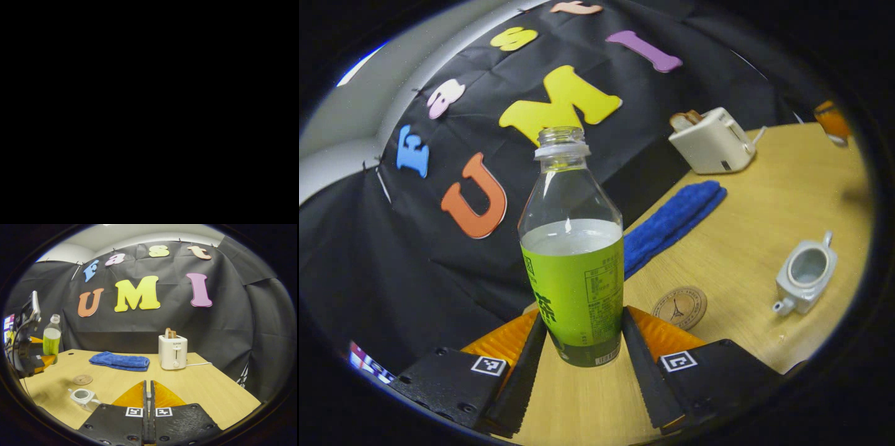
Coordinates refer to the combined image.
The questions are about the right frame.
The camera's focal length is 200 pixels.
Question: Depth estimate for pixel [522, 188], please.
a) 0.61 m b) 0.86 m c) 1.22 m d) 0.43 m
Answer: a

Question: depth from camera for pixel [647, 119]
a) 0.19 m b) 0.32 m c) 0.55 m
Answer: c

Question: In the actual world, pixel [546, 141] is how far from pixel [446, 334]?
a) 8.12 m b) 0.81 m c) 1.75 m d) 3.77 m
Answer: b

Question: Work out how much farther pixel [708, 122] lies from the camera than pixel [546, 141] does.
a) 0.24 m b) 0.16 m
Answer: a

